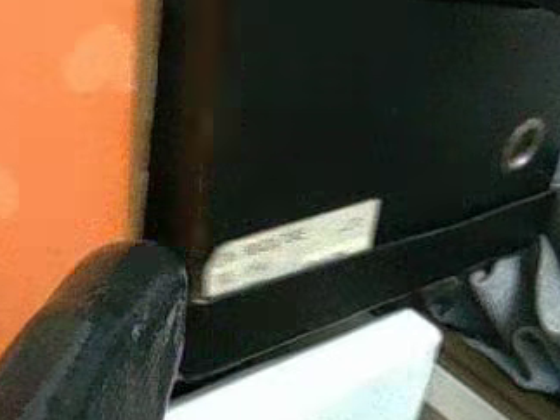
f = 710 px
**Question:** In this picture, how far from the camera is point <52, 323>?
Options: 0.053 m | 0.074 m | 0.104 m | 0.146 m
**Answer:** 0.074 m

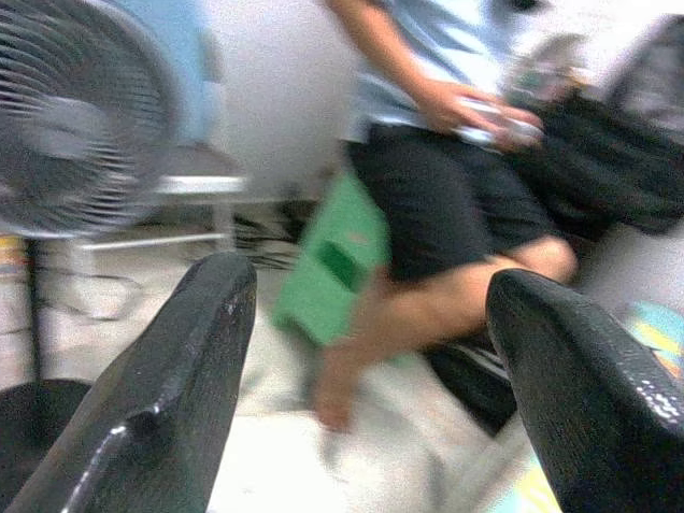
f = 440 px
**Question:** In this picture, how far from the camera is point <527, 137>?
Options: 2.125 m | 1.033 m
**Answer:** 1.033 m

